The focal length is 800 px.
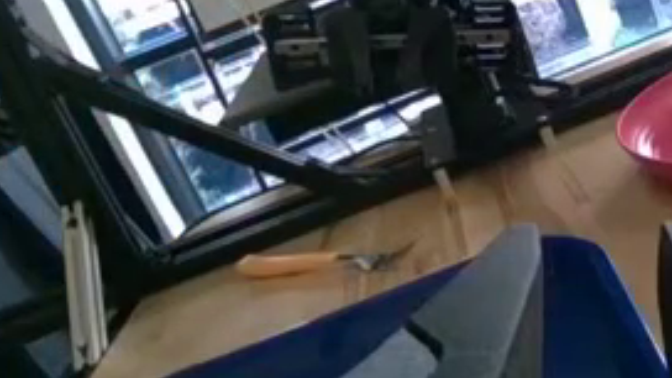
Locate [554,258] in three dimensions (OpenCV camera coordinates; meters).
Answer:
(0.140, 0.045, 0.506)

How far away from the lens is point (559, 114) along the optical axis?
742 mm

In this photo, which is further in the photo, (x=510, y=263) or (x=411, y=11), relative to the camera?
(x=411, y=11)

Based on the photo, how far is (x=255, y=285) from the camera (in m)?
0.737

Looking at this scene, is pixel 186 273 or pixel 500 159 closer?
pixel 500 159

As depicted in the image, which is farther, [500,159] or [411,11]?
[500,159]

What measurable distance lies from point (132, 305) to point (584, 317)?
0.505 m

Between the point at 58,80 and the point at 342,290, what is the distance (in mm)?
332

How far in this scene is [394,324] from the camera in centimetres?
54.2

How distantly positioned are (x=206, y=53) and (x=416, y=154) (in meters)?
2.916

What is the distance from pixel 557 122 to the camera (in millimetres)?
746

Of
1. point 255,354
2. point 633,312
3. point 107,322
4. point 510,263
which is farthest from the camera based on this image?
point 107,322

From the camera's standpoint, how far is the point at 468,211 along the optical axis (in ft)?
2.208

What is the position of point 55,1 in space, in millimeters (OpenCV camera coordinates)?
(-1104, -774, 3548)

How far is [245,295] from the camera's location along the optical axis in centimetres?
72.1

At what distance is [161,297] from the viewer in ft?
2.659

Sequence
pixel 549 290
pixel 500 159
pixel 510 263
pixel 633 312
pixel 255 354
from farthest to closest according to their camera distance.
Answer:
pixel 500 159 → pixel 255 354 → pixel 549 290 → pixel 633 312 → pixel 510 263

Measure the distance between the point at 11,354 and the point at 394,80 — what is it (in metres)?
0.495

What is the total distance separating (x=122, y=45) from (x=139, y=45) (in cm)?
6.8

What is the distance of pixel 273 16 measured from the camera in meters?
0.623

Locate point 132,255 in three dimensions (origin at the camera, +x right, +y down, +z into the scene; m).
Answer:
(-0.183, 0.060, 0.826)

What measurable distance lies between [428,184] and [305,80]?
0.196 meters

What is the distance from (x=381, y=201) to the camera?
0.790m
